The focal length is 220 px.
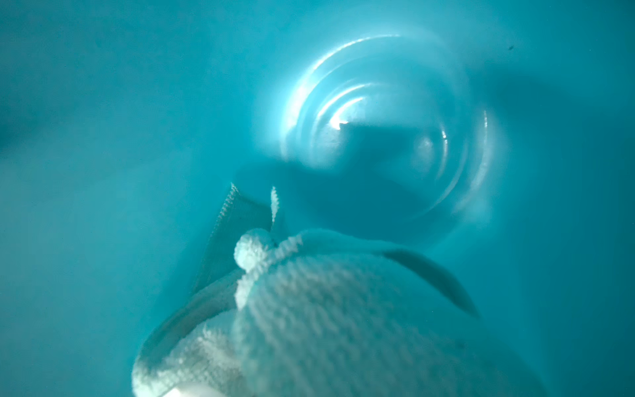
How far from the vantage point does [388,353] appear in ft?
0.210

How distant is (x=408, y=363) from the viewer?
0.063 meters

